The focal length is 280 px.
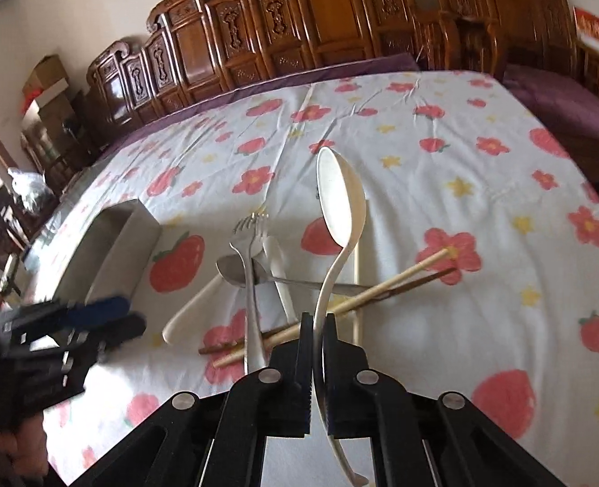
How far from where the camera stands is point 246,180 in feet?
1.13

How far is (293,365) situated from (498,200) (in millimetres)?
245

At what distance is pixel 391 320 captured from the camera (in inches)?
7.06

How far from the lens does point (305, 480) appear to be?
0.409 ft

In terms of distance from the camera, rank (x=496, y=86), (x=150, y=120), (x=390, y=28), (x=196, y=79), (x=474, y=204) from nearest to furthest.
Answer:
(x=474, y=204), (x=496, y=86), (x=390, y=28), (x=196, y=79), (x=150, y=120)

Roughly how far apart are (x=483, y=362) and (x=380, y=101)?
0.41m

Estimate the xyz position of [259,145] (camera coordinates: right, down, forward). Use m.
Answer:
(-0.062, -0.150, 0.401)

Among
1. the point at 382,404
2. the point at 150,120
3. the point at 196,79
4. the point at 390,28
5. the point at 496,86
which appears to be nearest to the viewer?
the point at 382,404

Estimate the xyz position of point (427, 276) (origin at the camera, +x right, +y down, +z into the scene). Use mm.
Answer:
(96, 24, 191)

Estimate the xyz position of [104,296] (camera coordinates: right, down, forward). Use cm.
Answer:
(-20.9, 5.3, 23.7)

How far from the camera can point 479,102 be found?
338 millimetres

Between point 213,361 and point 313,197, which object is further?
point 313,197

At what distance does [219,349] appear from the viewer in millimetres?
204

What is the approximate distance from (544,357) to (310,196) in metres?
0.26

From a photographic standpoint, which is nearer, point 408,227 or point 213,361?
point 213,361

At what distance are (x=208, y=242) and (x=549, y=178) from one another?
0.39 meters

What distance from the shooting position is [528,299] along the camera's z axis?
0.15m

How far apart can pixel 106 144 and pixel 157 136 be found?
139.3 centimetres

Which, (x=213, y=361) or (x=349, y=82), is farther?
(x=349, y=82)

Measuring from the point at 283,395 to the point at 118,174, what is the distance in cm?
72.8

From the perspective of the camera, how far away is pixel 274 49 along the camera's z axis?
101.4 centimetres

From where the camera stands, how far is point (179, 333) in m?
0.22

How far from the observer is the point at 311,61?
1021 millimetres
